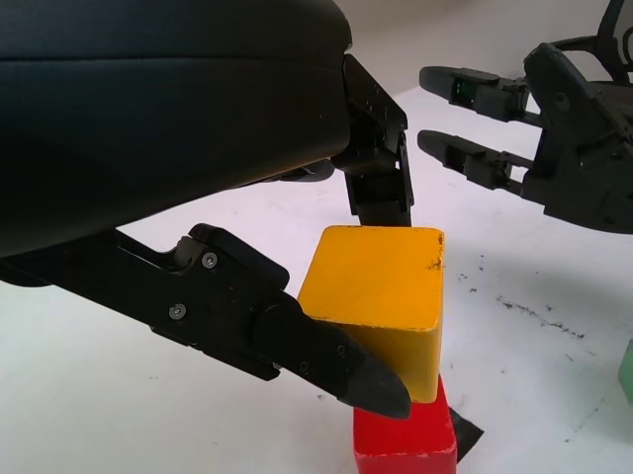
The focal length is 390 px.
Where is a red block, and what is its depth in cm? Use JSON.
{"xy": [406, 445], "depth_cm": 17.1}
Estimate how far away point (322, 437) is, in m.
0.22
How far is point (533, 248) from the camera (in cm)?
29.6
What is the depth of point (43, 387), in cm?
25.0
